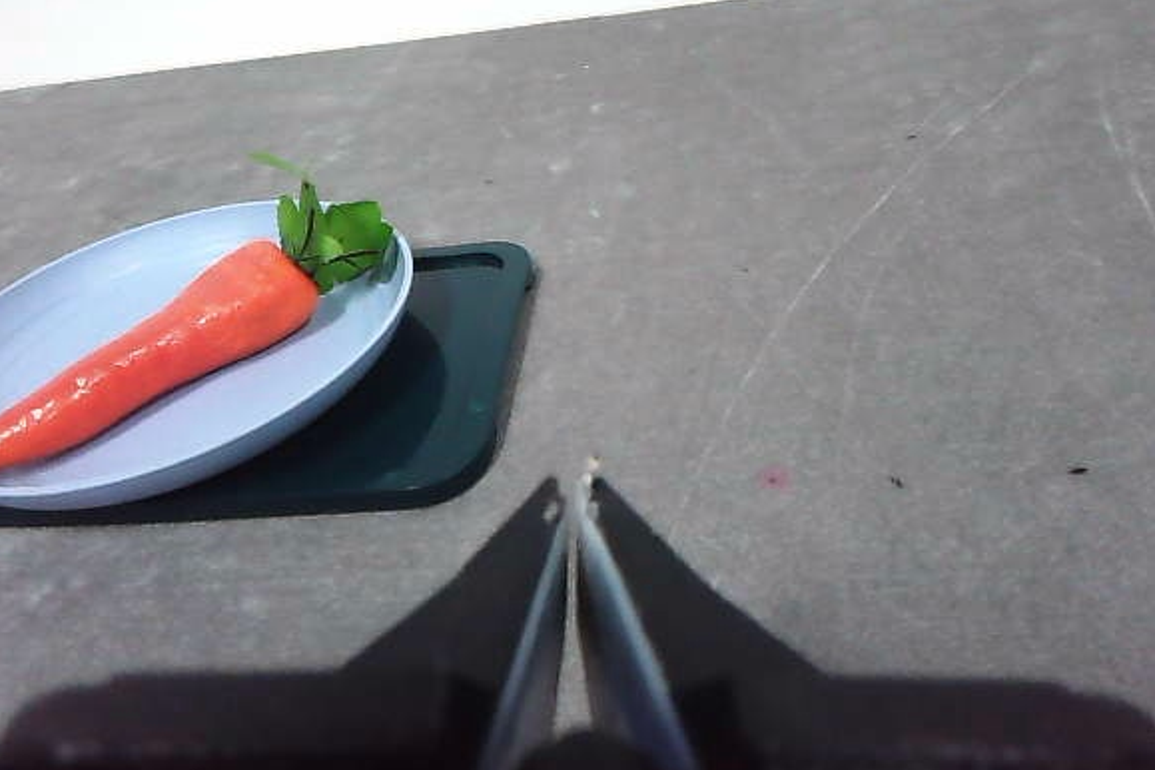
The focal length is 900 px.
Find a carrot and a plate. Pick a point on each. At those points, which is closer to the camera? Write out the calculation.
Carrot: pixel (252, 298), depth ≈ 35.0 cm
Plate: pixel (98, 290), depth ≈ 41.0 cm
Depths: 35.0 < 41.0
Closer to the camera: carrot
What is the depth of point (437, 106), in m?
0.598
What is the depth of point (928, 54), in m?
0.546
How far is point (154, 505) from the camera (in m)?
0.310
